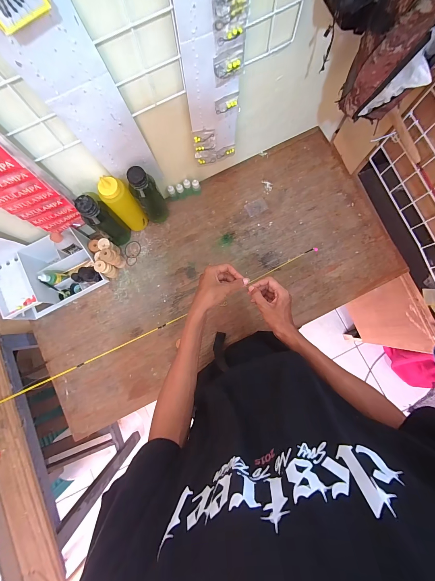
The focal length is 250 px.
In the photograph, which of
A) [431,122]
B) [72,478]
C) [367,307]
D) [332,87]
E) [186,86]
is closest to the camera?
[186,86]

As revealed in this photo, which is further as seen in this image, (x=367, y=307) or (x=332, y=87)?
(x=367, y=307)

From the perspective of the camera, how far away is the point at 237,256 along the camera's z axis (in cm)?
68.3

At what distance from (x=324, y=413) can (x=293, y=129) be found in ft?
2.421

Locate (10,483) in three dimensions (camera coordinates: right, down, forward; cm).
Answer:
(-45.7, 42.5, 54.1)

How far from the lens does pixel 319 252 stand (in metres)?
0.677

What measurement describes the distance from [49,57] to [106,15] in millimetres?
87

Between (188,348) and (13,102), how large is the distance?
445mm

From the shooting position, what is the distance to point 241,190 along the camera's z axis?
0.709 metres

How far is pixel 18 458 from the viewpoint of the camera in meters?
0.551

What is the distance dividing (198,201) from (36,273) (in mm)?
467

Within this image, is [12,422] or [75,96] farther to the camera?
[12,422]

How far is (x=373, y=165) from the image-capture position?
0.700m

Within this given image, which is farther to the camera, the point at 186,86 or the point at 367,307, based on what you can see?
the point at 367,307

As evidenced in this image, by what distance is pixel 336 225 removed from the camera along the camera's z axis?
0.684 meters

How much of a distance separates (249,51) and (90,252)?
0.550 metres

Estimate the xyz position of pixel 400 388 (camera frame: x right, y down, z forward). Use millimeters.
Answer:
(945, 504, 1267)

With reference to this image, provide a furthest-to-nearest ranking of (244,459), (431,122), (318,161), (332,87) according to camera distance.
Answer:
(318,161) → (332,87) → (431,122) → (244,459)

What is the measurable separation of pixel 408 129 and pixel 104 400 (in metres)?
0.985

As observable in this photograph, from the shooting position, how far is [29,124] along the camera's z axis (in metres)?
0.375

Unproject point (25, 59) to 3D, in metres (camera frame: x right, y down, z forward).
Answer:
(-0.229, -0.275, 0.293)

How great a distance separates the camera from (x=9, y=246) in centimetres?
58.1

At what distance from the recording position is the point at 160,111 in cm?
45.9
